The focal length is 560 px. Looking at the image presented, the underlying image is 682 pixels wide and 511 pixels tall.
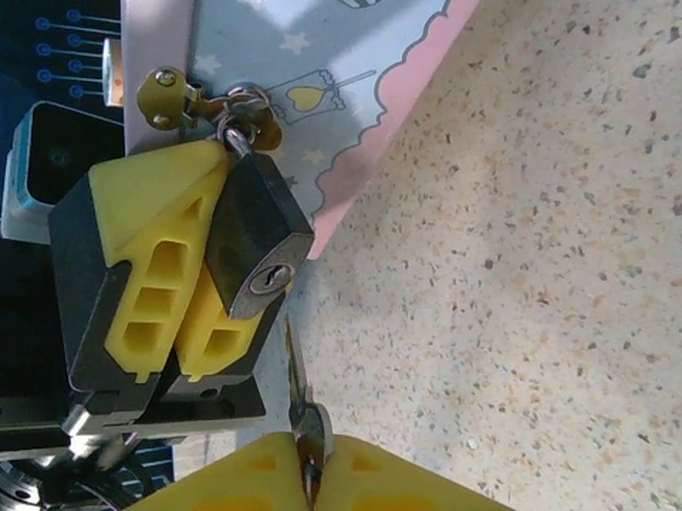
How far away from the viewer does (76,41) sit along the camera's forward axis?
74.3cm

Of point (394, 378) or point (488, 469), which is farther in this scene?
point (394, 378)

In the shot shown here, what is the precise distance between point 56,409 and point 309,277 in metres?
0.166

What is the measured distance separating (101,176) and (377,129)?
7.5 cm

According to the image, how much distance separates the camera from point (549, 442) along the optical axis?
0.542 ft

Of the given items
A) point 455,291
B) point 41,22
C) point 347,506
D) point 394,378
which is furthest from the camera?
point 41,22

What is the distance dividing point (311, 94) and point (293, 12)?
0.078 feet

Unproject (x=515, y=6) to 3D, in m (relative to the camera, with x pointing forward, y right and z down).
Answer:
(0.173, 0.053, -0.076)

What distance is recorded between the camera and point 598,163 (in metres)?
0.149

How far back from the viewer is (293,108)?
0.477ft

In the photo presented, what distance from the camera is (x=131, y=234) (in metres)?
0.130

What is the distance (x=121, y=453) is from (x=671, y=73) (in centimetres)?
19.0

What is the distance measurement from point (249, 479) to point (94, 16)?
846mm

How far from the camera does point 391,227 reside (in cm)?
23.5

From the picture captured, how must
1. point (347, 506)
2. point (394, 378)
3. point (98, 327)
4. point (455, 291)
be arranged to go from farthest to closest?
point (394, 378) → point (455, 291) → point (98, 327) → point (347, 506)

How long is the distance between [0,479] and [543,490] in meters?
0.182

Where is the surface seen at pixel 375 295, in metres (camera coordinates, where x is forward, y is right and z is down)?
(0.246, 0.015, 0.018)

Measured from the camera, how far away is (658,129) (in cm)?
13.5

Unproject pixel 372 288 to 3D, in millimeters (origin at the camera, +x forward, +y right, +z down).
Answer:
(248, 14, 15)

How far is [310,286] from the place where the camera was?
30.5 centimetres

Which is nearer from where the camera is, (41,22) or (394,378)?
(394,378)

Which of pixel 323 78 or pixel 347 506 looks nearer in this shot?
pixel 347 506

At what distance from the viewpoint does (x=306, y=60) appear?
13.3cm
